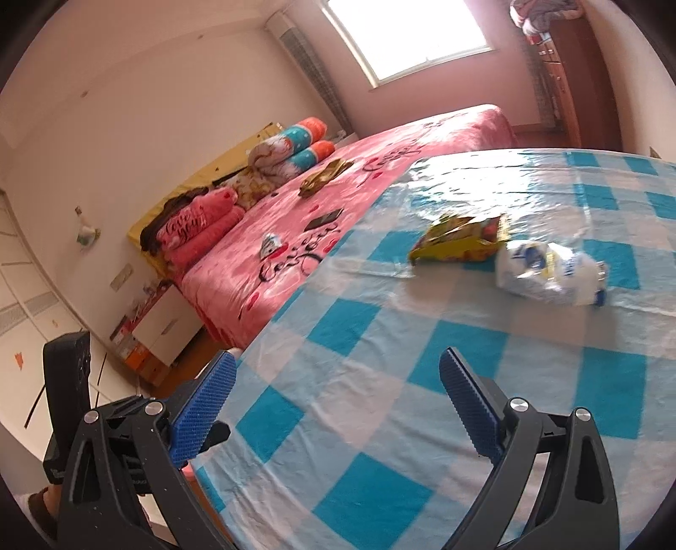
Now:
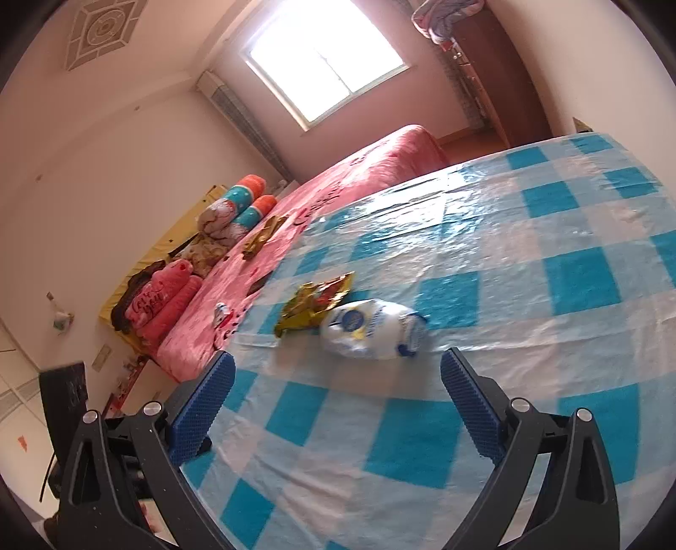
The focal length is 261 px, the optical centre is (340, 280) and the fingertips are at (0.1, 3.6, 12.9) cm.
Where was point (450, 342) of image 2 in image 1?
[625, 300]
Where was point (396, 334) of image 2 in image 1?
[595, 279]
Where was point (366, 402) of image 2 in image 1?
[558, 349]
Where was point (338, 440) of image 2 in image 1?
[535, 394]
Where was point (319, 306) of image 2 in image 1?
[488, 236]
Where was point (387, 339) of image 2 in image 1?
[588, 282]
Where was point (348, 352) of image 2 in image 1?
[540, 290]
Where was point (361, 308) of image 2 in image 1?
[540, 248]
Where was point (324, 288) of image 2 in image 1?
[486, 220]
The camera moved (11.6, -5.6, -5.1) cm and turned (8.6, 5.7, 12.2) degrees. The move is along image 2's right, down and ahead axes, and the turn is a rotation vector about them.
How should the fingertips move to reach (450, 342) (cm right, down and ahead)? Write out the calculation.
Match in image 1: (625, 300)
Lens distortion: too large to triangulate
Depth by eye ≈ 16.9 cm
Right of the camera ≈ 7.8 cm
Down from the camera ≈ 4.4 cm
Offset = (right, down, depth) - fingertips = (7.8, 4.4, 16.9) - (0.1, 3.6, 12.9) = (7.7, 0.8, 4.0) cm
Would the fingertips close on that exact spot? no
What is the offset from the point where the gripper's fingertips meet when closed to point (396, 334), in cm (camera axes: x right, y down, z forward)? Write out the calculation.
Match in image 1: (595, 279)
Lens distortion: too large to triangulate
Depth by eye ≈ 17.3 cm
Right of the camera ≈ 3.9 cm
Down from the camera ≈ 3.7 cm
Offset = (right, down, depth) - fingertips = (3.9, 3.7, 17.3) - (0.1, 3.6, 12.9) = (3.8, 0.1, 4.4) cm
Would the fingertips close on that exact spot? no
